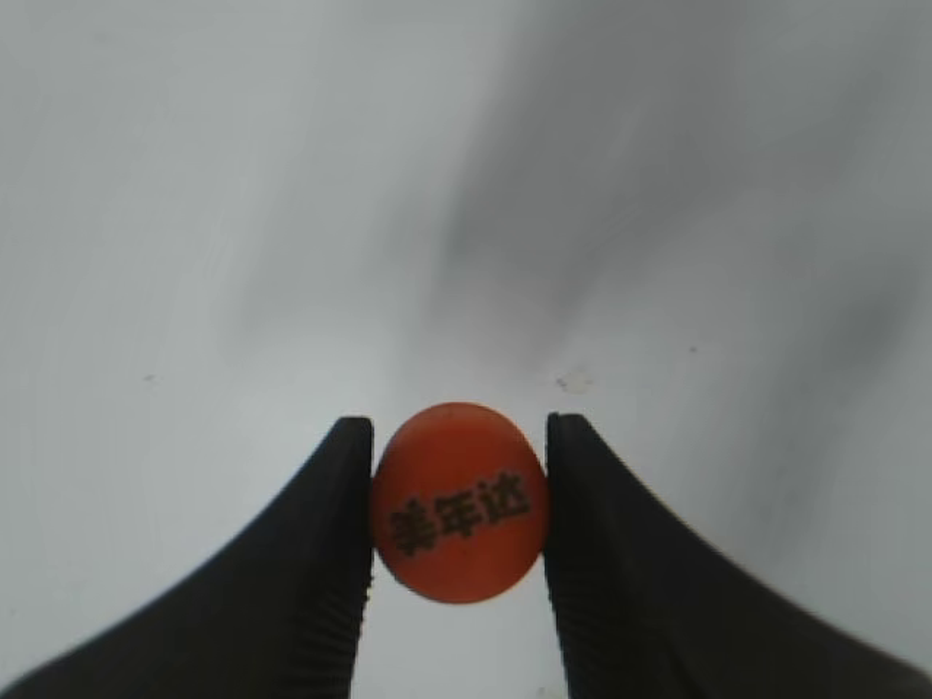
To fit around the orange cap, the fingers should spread 2.6 cm.
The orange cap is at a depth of 10.4 cm.
